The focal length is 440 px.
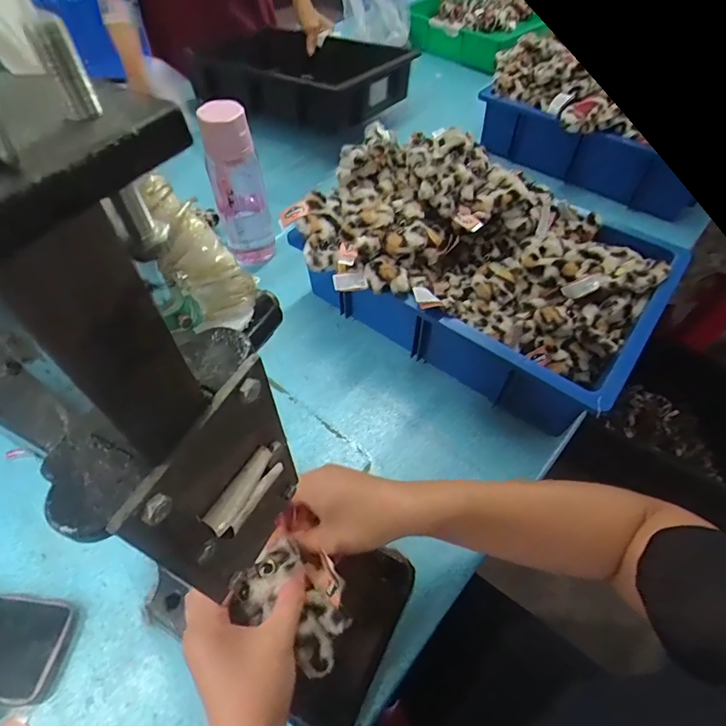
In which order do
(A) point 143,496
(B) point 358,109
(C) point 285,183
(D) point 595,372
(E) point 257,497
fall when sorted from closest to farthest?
(A) point 143,496 < (E) point 257,497 < (D) point 595,372 < (B) point 358,109 < (C) point 285,183

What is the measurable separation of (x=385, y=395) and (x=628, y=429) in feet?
3.405

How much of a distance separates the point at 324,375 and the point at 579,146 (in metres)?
0.743

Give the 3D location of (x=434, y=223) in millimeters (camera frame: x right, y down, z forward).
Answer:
(101, -196, 624)

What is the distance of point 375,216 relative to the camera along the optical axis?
1.834 ft

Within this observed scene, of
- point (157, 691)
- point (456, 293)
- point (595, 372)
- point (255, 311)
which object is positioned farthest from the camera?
point (456, 293)

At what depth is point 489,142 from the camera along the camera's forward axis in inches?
40.12

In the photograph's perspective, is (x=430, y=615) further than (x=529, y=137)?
No

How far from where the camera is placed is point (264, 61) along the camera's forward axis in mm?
1244

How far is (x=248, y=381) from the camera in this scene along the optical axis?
176 millimetres

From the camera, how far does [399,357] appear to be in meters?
0.630

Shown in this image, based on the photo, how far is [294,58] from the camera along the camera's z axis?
1.187m

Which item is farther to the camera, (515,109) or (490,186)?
(515,109)

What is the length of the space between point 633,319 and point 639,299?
0.025m

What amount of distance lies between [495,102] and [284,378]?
2.575 feet

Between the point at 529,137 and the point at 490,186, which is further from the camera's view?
the point at 529,137

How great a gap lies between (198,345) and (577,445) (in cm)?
109.4

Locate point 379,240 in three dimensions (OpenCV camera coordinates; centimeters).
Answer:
(2.1, -15.5, 56.0)

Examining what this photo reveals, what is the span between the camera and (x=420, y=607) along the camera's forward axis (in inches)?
17.27

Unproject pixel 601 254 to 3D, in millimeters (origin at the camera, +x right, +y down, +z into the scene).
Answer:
(319, -145, 592)

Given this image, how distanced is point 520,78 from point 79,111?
1.117m

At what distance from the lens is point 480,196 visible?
25.44 inches

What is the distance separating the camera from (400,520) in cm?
35.6
